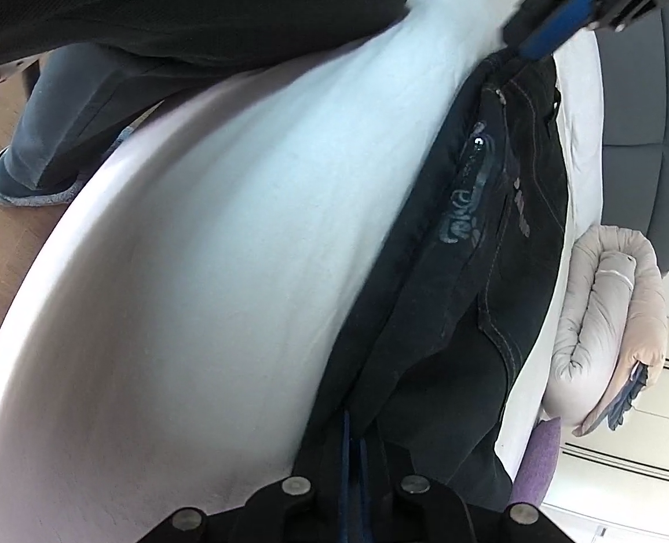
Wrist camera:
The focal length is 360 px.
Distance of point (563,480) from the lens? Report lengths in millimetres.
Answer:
2120
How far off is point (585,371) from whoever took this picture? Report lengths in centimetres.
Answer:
87.4
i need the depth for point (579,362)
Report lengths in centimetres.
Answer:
88.0
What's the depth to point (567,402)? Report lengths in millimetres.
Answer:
981
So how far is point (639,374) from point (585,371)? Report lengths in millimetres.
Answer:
259
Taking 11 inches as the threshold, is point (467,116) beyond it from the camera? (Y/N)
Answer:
N
